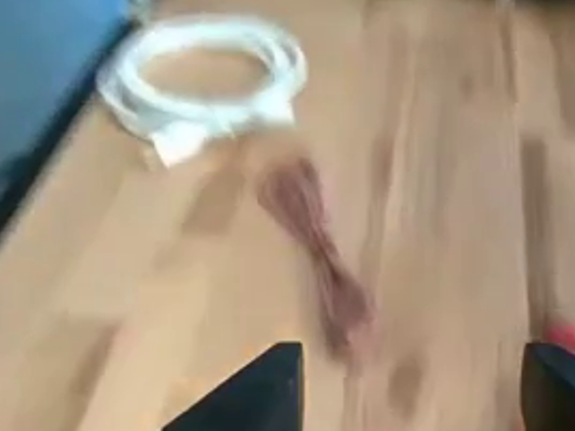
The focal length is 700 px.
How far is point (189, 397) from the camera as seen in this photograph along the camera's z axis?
13.94 inches

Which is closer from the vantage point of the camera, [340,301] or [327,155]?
[340,301]

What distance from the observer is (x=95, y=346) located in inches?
14.97

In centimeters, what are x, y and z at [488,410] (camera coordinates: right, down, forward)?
(10.2, 9.9, 33.8)

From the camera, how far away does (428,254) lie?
16.36 inches

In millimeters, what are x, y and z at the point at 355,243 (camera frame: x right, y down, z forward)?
(42, 17, 425)

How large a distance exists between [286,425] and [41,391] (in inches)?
12.11

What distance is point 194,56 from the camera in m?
0.580

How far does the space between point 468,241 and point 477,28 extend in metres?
0.260

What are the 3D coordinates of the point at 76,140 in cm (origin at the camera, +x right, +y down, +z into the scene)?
(-14.7, -5.2, 50.8)

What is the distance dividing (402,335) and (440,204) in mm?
109

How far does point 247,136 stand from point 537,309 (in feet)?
0.778

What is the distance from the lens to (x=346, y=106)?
527mm

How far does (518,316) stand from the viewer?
37.9 cm

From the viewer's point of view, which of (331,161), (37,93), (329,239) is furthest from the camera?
(37,93)

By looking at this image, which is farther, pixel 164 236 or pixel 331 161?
pixel 331 161

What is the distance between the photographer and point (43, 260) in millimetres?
426

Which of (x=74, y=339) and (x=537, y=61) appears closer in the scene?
(x=74, y=339)

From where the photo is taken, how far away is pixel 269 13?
24.76 inches

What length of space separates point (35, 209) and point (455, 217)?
0.268 metres

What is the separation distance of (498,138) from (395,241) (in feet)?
0.431

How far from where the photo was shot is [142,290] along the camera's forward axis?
406mm

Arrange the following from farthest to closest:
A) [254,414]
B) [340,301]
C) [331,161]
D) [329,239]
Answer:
[331,161], [329,239], [340,301], [254,414]
